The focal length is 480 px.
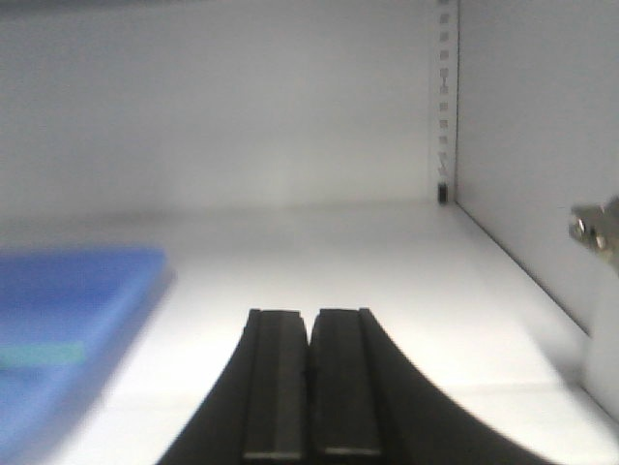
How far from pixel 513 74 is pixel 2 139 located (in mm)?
568

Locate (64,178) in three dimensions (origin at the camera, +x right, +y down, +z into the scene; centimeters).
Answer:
(-30.3, -4.7, 59.4)

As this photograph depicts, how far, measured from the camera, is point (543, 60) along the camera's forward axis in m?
0.327

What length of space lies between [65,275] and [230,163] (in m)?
0.238

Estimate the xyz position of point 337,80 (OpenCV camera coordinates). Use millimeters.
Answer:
(32, -157, 554)

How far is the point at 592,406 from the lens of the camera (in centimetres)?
23.6

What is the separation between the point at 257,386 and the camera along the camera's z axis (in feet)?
0.278

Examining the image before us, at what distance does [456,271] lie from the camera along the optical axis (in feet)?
1.268

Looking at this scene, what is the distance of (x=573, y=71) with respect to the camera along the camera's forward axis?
0.950ft

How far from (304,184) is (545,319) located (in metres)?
0.339

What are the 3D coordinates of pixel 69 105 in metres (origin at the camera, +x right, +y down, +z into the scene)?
(-0.284, -0.132, 0.567)

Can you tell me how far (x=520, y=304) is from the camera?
0.333 m

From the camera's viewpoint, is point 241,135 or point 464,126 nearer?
point 464,126

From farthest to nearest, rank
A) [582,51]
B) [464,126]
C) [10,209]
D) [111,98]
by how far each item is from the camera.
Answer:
[10,209] → [111,98] → [464,126] → [582,51]

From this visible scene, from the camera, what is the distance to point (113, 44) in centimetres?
54.6

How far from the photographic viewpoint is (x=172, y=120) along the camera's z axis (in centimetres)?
57.1

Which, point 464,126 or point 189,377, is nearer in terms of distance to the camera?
point 189,377

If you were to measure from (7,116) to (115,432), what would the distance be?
47.9 cm

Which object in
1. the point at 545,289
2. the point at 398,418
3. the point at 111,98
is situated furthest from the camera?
the point at 111,98

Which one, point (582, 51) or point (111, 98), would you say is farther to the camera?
point (111, 98)

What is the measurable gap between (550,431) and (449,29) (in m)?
0.430

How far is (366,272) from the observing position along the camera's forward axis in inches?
15.61

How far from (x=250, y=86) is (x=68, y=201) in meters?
0.274
